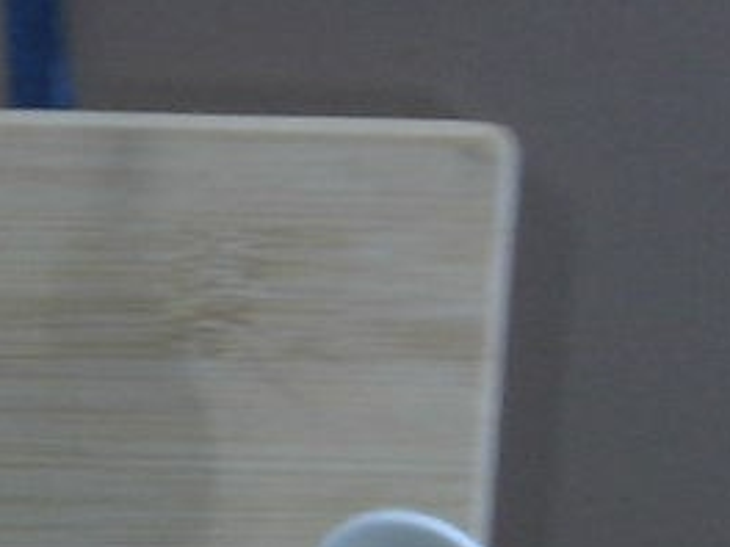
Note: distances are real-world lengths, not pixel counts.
| point-to-point distance the point at column 728, row 382–the point at column 211, row 67 | 90mm |
| the point at column 211, row 67 depth (from camera) | 187mm |
| estimated depth of the point at column 568, row 523 | 194mm |
| the point at column 145, row 429 observed depth | 173mm |
